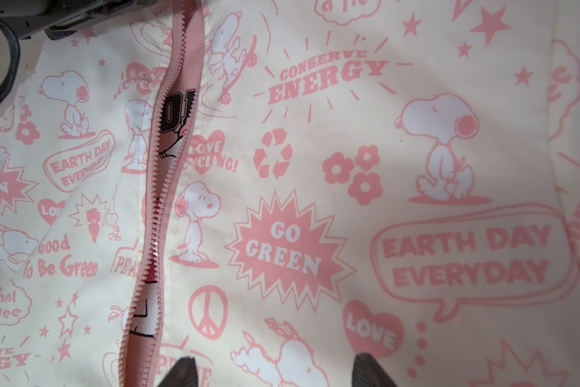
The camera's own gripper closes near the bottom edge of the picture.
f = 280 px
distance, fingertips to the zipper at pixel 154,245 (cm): 13.8
